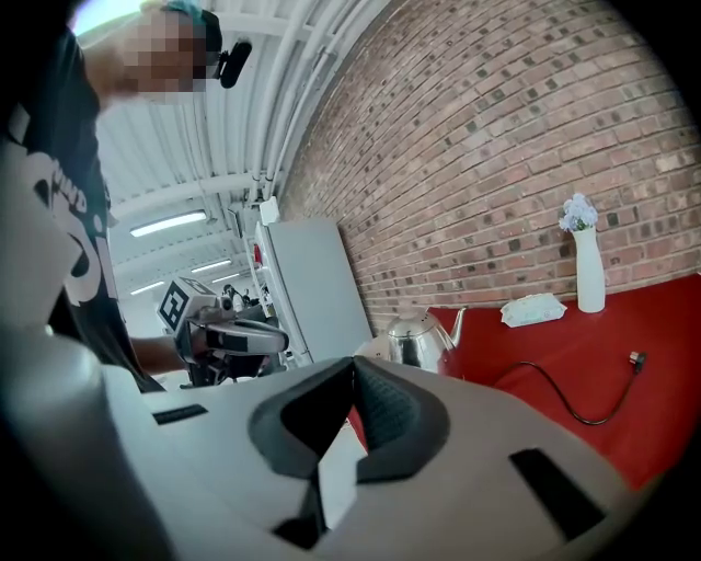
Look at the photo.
> In this picture, how far from the camera is the spot at column 431, row 248? (in centimeters) Digits only.
73.8
> How far is the spot at column 409, row 134 to the kettle located at column 422, row 340? (in centimeters) Digits only.
87.4
> How far is the kettle located at column 422, row 340 from me, looking through this camera? (in centimeters) Digits only.
26.6
> depth of the spot at column 333, row 196
(in centimeters) Digits only.
125.7
> Depth reading at the spot at column 409, row 134? (in centimeters) Digits only.
62.0
> Where along the depth axis is the spot at column 443, row 302, counting from the camera? (in centimeters) Digits only.
76.0
> In this image, which is closer: the spot at column 230, row 242 or the spot at column 449, row 403?
spot at column 449, row 403
